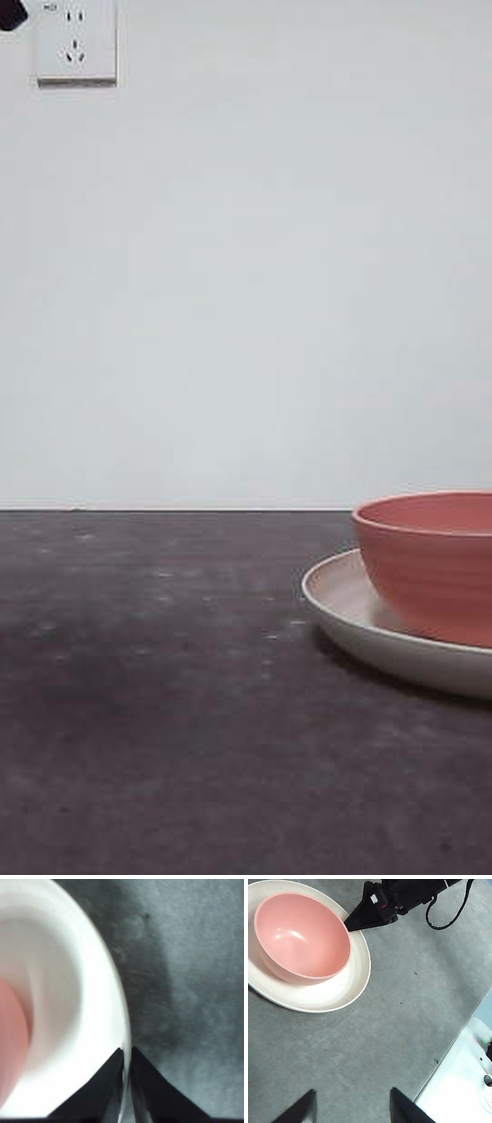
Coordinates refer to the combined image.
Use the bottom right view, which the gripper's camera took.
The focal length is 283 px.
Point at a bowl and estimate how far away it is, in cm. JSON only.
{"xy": [303, 935], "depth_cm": 41.1}
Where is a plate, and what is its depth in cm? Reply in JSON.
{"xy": [338, 991], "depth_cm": 40.2}
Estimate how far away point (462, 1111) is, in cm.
42.8
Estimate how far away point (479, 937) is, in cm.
66.7
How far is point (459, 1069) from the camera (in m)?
0.462
